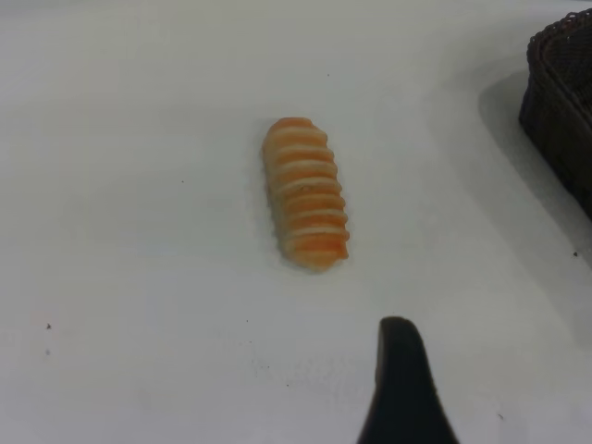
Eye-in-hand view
Prompt: Estimate the camera's range to the basket. I need it in inches. Just the number.
Response: 20.1

Prompt: Judging by depth only, is point (74,348) nearer to the viewer than point (146,162)? (yes/no)
Response: yes

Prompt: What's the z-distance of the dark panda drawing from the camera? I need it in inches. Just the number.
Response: not found

Prompt: Find the real distance, not the image one, between point (533,384) and point (474,82). I need it in inches. Just the number.
Response: 12.6

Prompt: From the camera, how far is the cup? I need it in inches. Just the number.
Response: not visible

